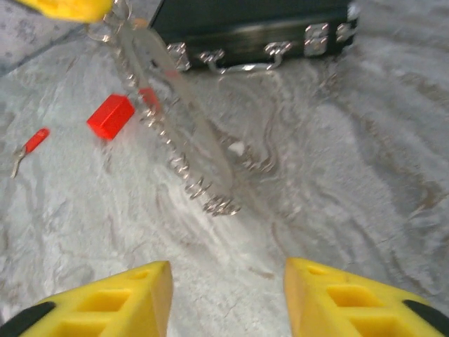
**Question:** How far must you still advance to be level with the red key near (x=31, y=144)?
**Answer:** The approach-axis offset between the TCP and the red key near (x=31, y=144) is 31.1 centimeters.

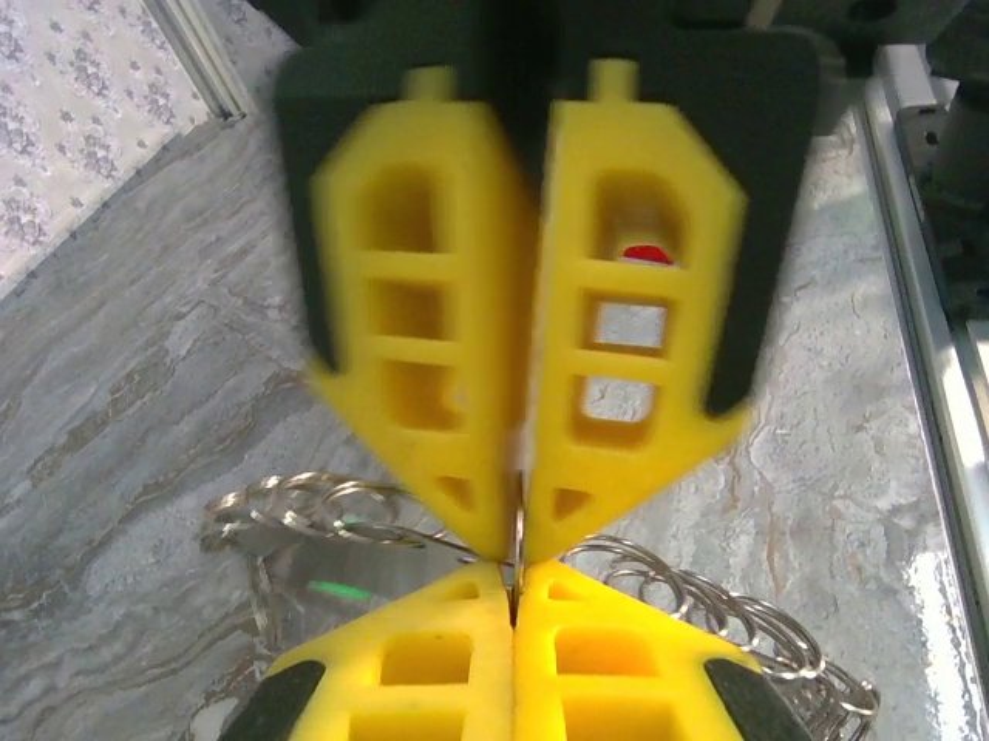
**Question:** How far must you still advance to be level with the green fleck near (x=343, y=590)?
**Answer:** The approach-axis offset between the TCP and the green fleck near (x=343, y=590) is 14.4 centimeters.

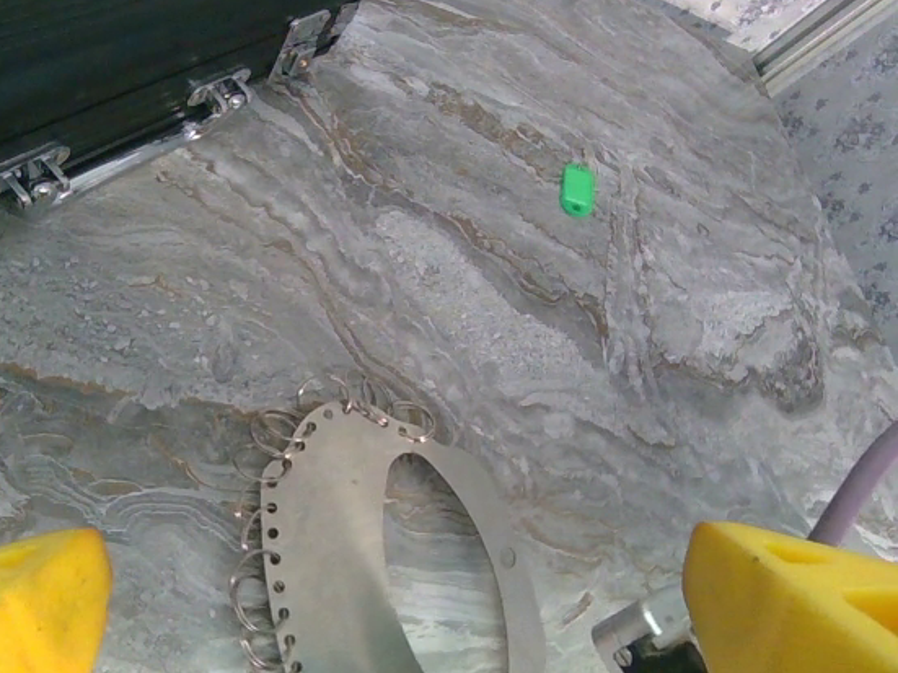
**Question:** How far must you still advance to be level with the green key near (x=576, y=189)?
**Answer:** The approach-axis offset between the TCP and the green key near (x=576, y=189) is 36.5 centimeters.

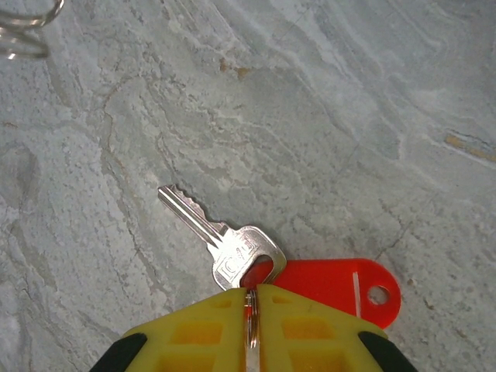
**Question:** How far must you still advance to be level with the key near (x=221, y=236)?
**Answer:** The approach-axis offset between the TCP and the key near (x=221, y=236) is 1.8 centimeters.

